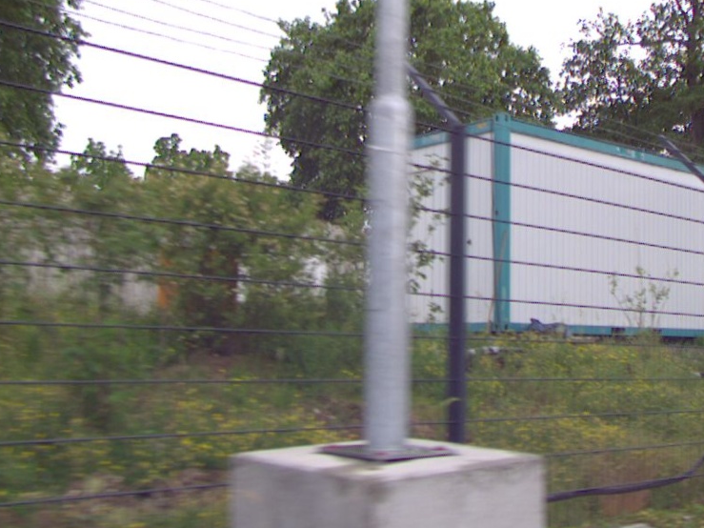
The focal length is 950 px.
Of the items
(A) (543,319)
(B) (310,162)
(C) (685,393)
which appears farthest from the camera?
(B) (310,162)

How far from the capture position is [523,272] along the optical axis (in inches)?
494

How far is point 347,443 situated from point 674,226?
936 centimetres

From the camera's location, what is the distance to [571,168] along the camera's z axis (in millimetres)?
13308

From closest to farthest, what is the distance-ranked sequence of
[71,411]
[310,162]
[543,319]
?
[71,411], [543,319], [310,162]

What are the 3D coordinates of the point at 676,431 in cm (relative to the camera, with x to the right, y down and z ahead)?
(263, 130, 748)

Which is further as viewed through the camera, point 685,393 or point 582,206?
point 582,206

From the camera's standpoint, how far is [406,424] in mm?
7596

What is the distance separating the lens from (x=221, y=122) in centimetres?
392

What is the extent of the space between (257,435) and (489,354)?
15.3ft

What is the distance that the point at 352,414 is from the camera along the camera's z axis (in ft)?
25.1

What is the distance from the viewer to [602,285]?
44.6 feet

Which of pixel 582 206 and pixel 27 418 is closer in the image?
pixel 27 418

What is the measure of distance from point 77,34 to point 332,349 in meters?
5.04

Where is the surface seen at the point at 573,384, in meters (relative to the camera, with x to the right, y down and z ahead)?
(2.16, 1.13, 9.07)

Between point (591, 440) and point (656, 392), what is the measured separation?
6.28 ft

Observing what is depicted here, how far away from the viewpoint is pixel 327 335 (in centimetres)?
837

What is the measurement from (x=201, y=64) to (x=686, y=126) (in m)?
57.8

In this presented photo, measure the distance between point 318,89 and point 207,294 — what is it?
4599 mm

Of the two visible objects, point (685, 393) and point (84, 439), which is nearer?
point (84, 439)

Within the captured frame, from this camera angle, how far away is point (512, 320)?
12383 millimetres

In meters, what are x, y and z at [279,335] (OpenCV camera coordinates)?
(-0.64, 0.63, 8.58)

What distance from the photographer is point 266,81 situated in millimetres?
4037
